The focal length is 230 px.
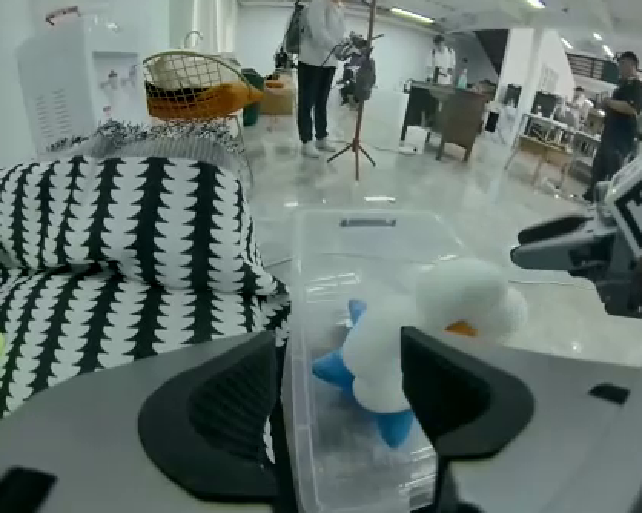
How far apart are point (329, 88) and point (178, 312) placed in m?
2.075

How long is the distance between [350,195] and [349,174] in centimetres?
35.3

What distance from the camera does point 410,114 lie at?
7.813ft

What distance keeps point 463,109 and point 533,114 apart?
258.6 centimetres

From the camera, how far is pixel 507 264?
92.1 centimetres

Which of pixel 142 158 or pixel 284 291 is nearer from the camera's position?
pixel 142 158

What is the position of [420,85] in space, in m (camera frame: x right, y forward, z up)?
(1.086, 2.032, 1.898)

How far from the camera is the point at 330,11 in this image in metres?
1.160

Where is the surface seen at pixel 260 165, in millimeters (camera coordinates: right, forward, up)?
(-465, 1645, 672)

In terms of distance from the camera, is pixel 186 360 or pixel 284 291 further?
pixel 284 291

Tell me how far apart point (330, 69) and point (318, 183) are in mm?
1053

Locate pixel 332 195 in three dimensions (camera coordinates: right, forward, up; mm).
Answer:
(64, 1324, 352)

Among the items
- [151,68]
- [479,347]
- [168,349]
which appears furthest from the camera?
[151,68]

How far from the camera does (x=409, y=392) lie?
0.090 metres

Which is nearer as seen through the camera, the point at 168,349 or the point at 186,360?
the point at 186,360

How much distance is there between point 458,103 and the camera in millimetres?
1783

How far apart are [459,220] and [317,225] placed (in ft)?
3.273

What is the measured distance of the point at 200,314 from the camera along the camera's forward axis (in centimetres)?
27.0

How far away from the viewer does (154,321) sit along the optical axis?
0.803 ft

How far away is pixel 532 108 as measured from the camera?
276.2cm

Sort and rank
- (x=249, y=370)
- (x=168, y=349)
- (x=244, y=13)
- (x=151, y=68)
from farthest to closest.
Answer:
(x=244, y=13) → (x=151, y=68) → (x=168, y=349) → (x=249, y=370)

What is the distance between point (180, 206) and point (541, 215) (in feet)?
7.178

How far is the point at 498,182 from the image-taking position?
1.791 meters
